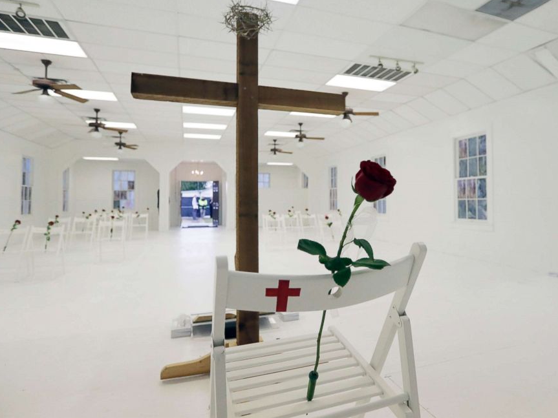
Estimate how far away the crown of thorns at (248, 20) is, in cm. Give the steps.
Edges: (223, 20), (273, 20)
Physical span: about 25.2 cm
Apparent span = 273 - 223 = 50 px
Focal length: about 300 px
Distance from the camera = focal length * physical span / apparent span = 300 * 25.2 / 50 = 151.2 cm
